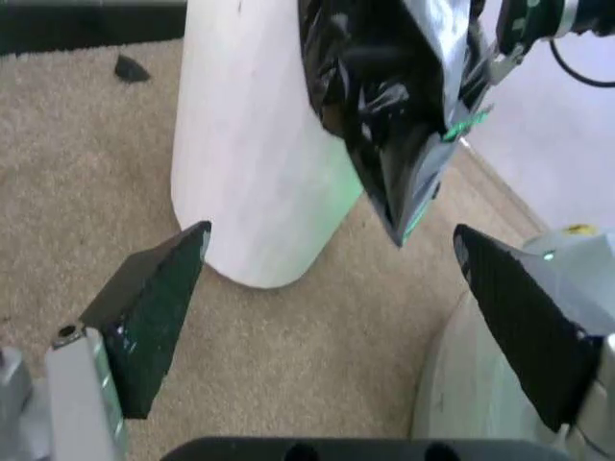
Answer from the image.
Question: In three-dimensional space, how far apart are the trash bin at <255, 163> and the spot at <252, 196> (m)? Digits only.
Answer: 0.028

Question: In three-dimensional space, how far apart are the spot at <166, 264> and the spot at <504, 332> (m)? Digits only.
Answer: 0.108

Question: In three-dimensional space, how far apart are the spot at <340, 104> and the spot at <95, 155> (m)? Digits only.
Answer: 0.317

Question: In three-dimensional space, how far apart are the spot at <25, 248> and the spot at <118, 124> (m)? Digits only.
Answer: 0.169

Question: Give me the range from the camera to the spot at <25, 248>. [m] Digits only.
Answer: 0.281

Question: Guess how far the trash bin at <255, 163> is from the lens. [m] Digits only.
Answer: 0.270

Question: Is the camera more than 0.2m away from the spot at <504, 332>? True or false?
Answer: False

